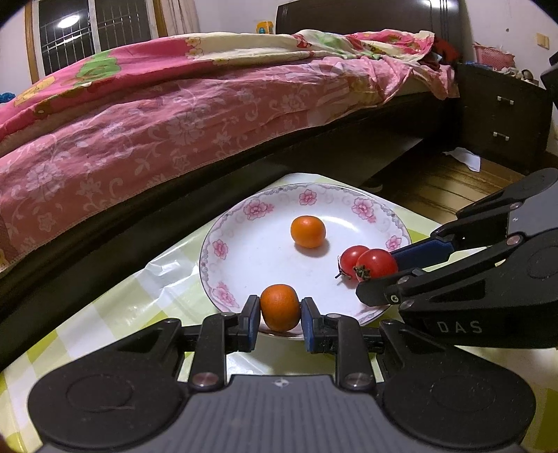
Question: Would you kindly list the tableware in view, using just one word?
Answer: Bowl

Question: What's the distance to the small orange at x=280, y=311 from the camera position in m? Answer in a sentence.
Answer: Measured from the camera, the small orange at x=280, y=311 is 0.141 m away.

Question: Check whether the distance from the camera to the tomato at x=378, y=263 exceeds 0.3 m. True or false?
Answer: False.

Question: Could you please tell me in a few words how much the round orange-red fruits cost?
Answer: Sorry, I can't tell their price.

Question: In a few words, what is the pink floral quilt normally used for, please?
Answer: Keeping warm in bed

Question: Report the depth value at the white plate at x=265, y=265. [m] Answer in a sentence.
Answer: The picture puts the white plate at x=265, y=265 at a depth of 0.237 m.

